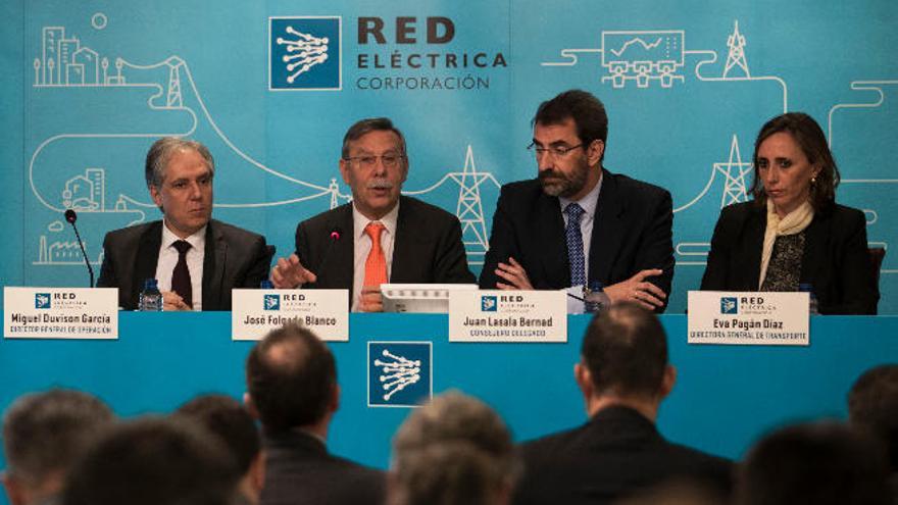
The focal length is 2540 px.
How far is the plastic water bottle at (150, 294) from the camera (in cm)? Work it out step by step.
Edge pixels: (150, 278), (150, 311)
Physical size ≈ 11.3 cm
Apparent size = 311 - 278 = 33 px
Depth = focal length · physical size / apparent size = 2540 · 11.3 / 33 = 869.8 cm
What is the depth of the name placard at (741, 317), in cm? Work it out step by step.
Edge pixels: (686, 316), (810, 318)
Physical size ≈ 37.8 cm
Apparent size = √((810 - 686)² + (318 - 316)²) = 124 px
Depth = focal length · physical size / apparent size = 2540 · 37.8 / 124 = 774.3 cm
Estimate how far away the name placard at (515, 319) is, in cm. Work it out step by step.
Edge pixels: (448, 316), (567, 316)
Physical size ≈ 37.0 cm
Apparent size = 567 - 448 = 119 px
Depth = focal length · physical size / apparent size = 2540 · 37.0 / 119 = 789.7 cm
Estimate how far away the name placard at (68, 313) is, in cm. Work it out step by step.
Edge pixels: (2, 312), (118, 313)
Physical size ≈ 37.4 cm
Apparent size = √((118 - 2)² + (313 - 312)²) = 116 px
Depth = focal length · physical size / apparent size = 2540 · 37.4 / 116 = 818.9 cm
